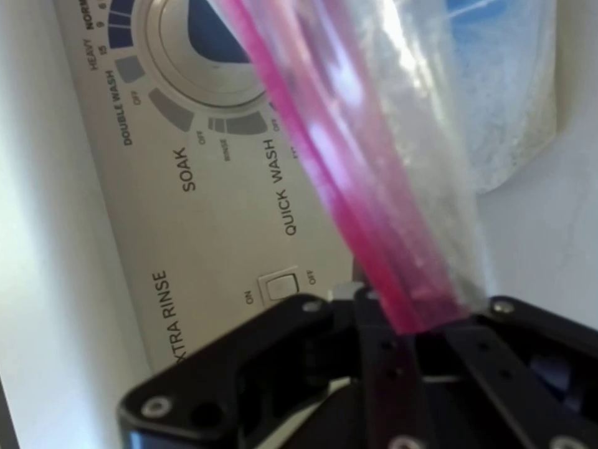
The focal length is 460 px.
Is the spot at x=274, y=223 further back in the scene than the spot at x=392, y=327?

Yes.

So how much further back is the large knob located at x=199, y=55 than the spot at x=53, y=116, then? Answer in a sentence.

Seen from the camera, the large knob located at x=199, y=55 lies further off than the spot at x=53, y=116 by about 1.1 inches.

How far is the large knob located at x=199, y=55 to the spot at x=274, y=223? Answer in a sentence.

A string stretched from the large knob located at x=199, y=55 to the spot at x=274, y=223 would measure 3.3 inches.

Tell me the distance from the camera to the spot at x=322, y=247. Answer in a sentence.

In this image, the depth of the spot at x=322, y=247 is roughly 9.0 inches.

Guess how far the spot at x=88, y=182 is from the lens. Answer in a sentence.

The z-distance from the camera to the spot at x=88, y=182 is 7.1 inches.

So how far away from us is the spot at x=192, y=142 in this picture? Answer in a sentence.

Seen from the camera, the spot at x=192, y=142 lies at a depth of 8.1 inches.

what depth is the spot at x=197, y=272 at
Answer in a sentence.

In camera coordinates, the spot at x=197, y=272 has a depth of 8.1 inches.

